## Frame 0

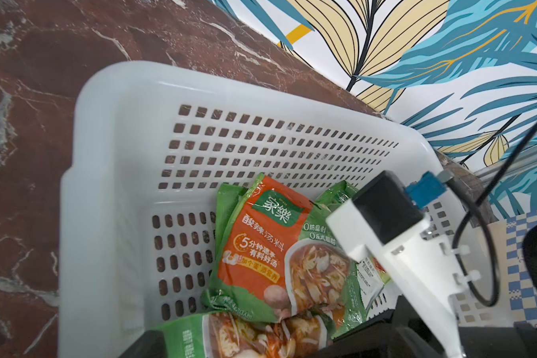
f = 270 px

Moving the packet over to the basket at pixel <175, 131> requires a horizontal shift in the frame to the left.
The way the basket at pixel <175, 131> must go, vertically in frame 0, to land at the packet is down.
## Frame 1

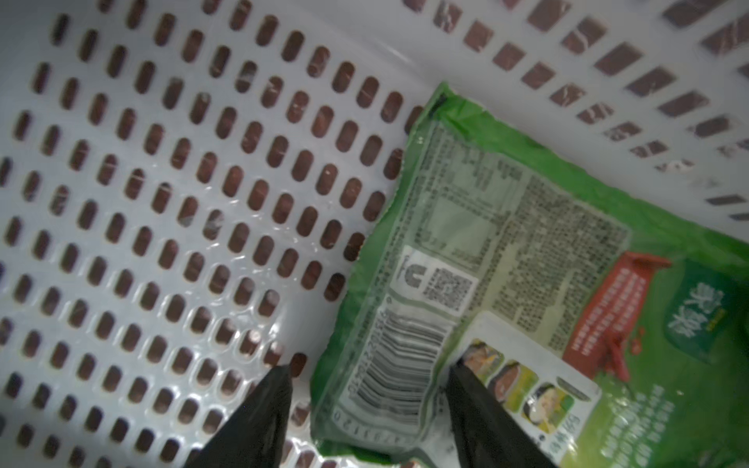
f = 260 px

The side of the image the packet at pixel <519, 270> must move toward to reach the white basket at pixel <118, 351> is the left.
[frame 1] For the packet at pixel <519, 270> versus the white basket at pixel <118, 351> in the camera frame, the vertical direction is up.
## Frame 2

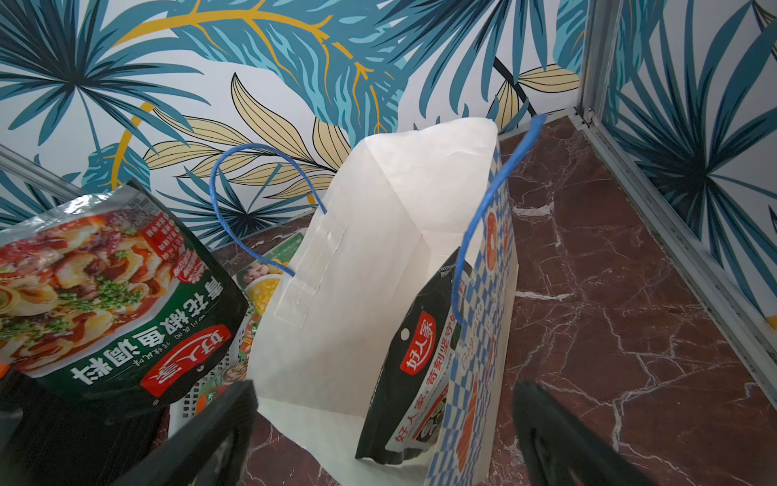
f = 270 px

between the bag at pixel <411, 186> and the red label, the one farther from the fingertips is the bag.
